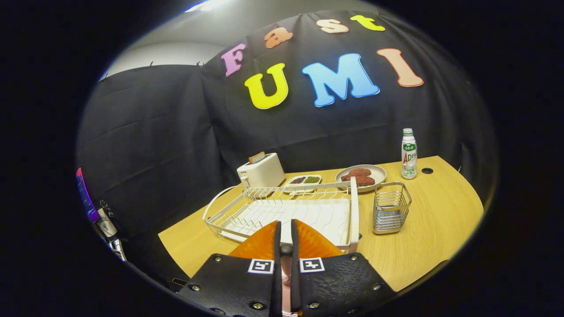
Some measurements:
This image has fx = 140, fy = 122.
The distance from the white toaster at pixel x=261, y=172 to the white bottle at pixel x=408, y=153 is fifty-six centimetres.
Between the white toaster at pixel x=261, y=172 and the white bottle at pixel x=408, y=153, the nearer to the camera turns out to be the white bottle.
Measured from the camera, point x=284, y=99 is seventy-one centimetres away.
